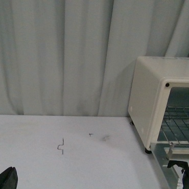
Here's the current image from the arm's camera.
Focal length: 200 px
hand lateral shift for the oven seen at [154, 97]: Right 6 inches
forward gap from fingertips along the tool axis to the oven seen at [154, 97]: 13 inches
